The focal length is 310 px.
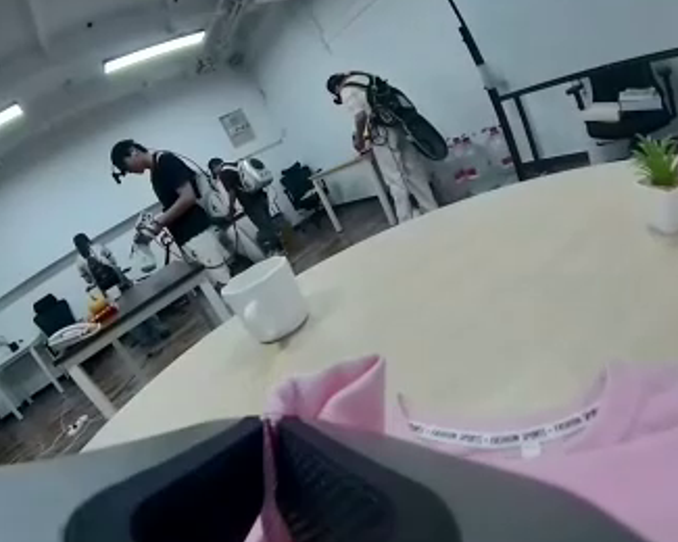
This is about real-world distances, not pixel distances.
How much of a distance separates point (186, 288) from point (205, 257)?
557mm

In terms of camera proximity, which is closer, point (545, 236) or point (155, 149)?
point (545, 236)

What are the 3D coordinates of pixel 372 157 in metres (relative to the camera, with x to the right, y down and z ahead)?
(0.320, -1.018, 2.774)

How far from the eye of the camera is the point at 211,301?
1378 millimetres

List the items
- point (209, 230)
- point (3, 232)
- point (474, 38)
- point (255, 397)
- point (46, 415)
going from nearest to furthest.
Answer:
point (255, 397) → point (474, 38) → point (209, 230) → point (46, 415) → point (3, 232)

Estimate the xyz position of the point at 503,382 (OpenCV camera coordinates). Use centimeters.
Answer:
(11.6, 7.6, 20.8)

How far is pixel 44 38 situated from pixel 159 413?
3774mm

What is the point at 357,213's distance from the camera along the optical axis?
422.3cm

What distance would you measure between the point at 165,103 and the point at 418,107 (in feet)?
11.609

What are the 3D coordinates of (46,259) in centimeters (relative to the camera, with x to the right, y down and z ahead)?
(-382.4, -14.4, 305.6)

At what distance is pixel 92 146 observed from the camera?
130.18 inches

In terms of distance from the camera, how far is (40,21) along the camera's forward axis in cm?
156.7

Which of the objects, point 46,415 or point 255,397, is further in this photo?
point 46,415

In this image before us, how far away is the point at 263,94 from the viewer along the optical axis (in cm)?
470.5

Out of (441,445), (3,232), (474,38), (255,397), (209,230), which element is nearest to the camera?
(441,445)

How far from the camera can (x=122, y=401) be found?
208.1 cm

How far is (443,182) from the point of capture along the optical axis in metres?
2.959

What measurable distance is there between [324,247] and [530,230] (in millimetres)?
3200

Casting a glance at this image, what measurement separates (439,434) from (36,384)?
5.148m

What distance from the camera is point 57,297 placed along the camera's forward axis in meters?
3.195

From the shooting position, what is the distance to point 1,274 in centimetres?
266.9

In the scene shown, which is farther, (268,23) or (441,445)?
(268,23)

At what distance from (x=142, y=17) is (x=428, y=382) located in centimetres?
434.1
